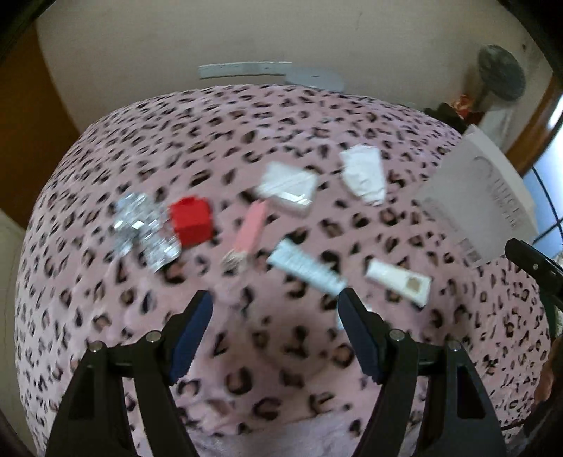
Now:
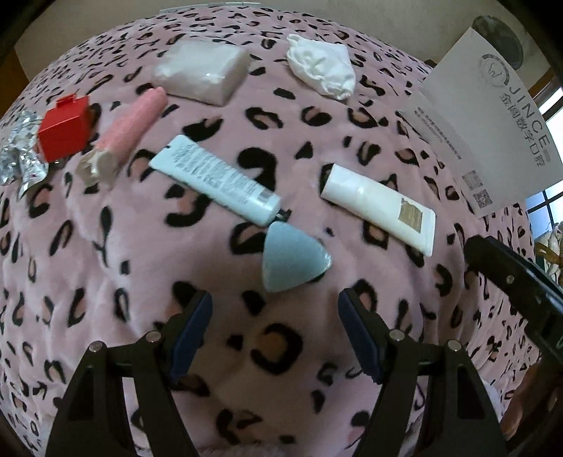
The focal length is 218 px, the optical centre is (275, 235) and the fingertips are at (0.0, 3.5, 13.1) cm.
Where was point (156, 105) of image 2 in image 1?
[264, 217]
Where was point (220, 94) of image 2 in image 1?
[304, 210]
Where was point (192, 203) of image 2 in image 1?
[299, 285]
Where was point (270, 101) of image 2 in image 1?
[333, 213]
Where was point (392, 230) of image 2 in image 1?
[401, 294]
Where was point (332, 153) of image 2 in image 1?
[370, 248]
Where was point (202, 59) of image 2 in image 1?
[290, 182]
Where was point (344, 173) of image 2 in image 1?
[377, 265]
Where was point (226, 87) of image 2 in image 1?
[308, 205]
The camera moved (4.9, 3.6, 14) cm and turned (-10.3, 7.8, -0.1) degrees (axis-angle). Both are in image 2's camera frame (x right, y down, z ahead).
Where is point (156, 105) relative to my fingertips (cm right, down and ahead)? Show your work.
In image 1: (264, 217)
Lens distortion: too large to triangulate
Estimated depth ≈ 14.3 cm
Right of the camera ≈ -10.5 cm
Down from the camera ≈ -11.4 cm
Offset = (right, down, depth) - fingertips = (-10.5, -11.4, 14.3) - (0.0, 3.5, 13.1) = (-10.5, -14.9, 1.2) cm
Would the fingertips close on that exact spot? no
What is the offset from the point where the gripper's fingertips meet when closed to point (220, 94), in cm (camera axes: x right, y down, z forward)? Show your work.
In image 1: (304, 210)
Lens distortion: too large to triangulate
Estimated depth ≈ 15.4 cm
Right of the camera ≈ -4.8 cm
Down from the camera ≈ -12.1 cm
Offset = (right, down, depth) - fingertips = (-4.8, -12.1, 15.4) - (0.0, 3.5, 13.1) = (-4.8, -15.6, 2.3) cm
Would the fingertips close on that exact spot? no
